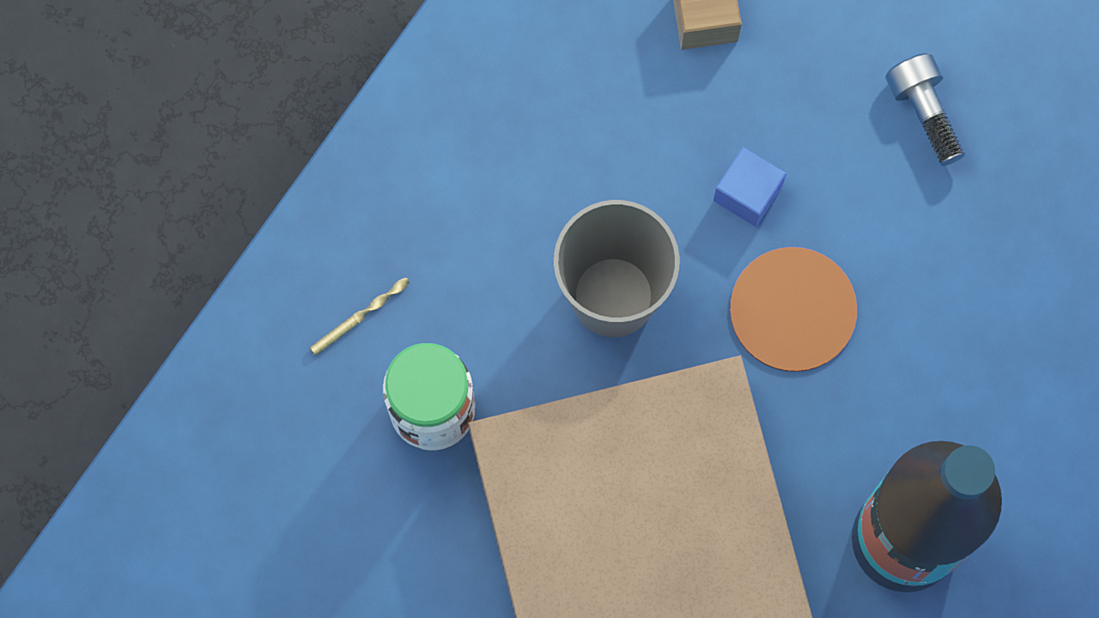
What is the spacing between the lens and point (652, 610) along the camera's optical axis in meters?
1.801

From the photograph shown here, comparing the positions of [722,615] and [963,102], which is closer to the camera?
[722,615]

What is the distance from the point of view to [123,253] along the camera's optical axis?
2.862 m

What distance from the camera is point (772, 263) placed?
6.286 ft

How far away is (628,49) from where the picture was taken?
1.956 m

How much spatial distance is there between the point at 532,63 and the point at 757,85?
16.7cm

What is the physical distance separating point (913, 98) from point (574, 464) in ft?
1.221

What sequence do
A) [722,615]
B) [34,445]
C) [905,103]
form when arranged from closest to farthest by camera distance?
[722,615]
[905,103]
[34,445]

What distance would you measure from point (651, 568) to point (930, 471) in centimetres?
24.3

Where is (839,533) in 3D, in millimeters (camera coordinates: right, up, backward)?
(205, -159, -1876)

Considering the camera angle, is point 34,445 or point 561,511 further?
point 34,445

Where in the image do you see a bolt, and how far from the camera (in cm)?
(925,103), 191.7 cm

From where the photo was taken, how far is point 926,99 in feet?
6.290

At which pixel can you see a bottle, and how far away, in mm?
[927,515], 1654 mm

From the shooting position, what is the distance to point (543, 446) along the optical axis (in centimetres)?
182.6

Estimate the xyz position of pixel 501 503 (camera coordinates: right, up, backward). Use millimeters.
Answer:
(-33, -134, -1818)

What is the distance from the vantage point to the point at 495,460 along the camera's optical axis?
71.83 inches

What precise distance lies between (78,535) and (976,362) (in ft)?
2.143

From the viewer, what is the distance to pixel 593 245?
6.168 feet
